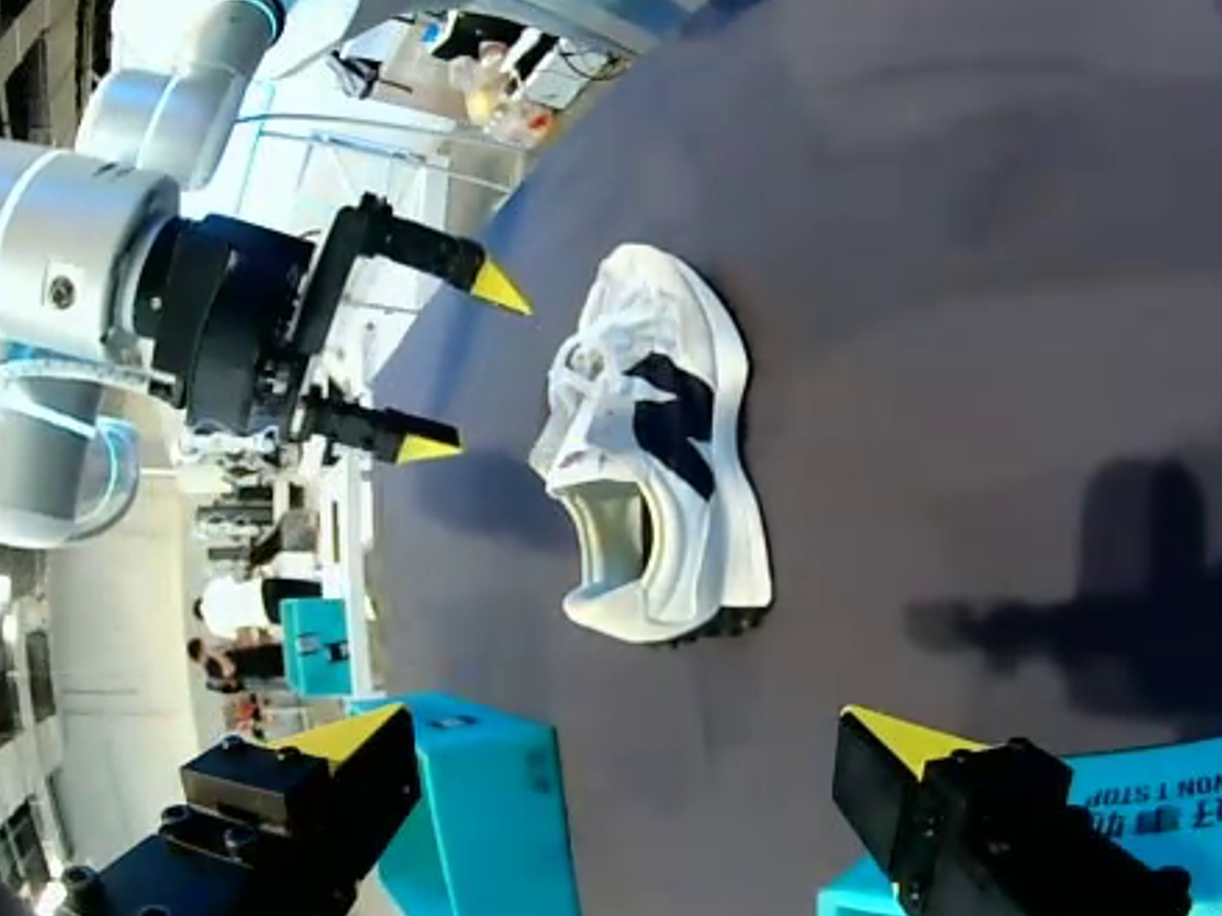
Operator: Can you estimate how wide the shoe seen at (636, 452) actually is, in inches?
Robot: Somewhere near 5.3 in.
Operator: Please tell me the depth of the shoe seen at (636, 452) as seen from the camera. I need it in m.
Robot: 0.338 m, roughly.
